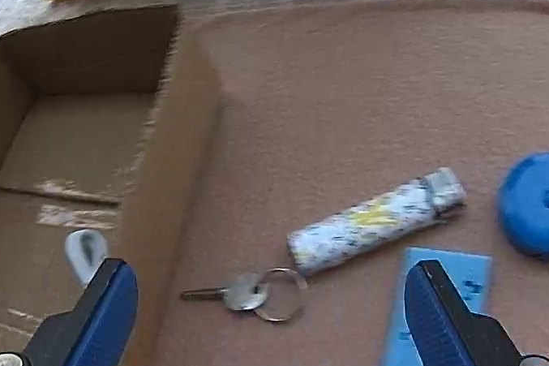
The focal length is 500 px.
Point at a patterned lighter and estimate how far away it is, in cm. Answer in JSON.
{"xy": [418, 204], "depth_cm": 22.0}
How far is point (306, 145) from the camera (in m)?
0.267
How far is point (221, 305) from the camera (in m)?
0.230
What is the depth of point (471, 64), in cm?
26.6
